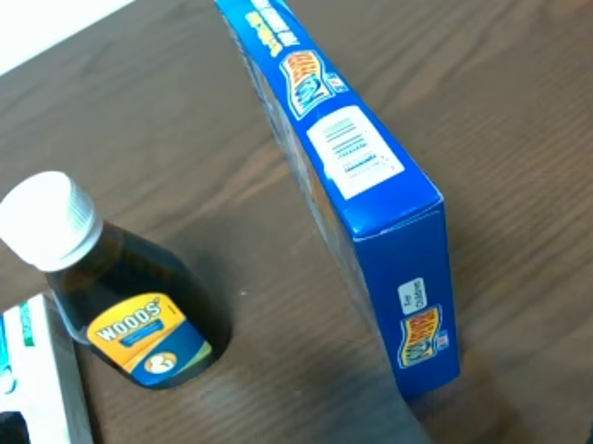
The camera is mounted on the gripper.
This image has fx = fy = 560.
<question>What's the grasp width for the white cap near <48, 223>?</question>
<answer>The real-world width of the white cap near <48, 223> is close to 3.4 centimeters.</answer>
<question>depth from camera for the white cap near <48, 223></question>
<answer>In camera coordinates, the white cap near <48, 223> has a depth of 18.4 centimeters.</answer>
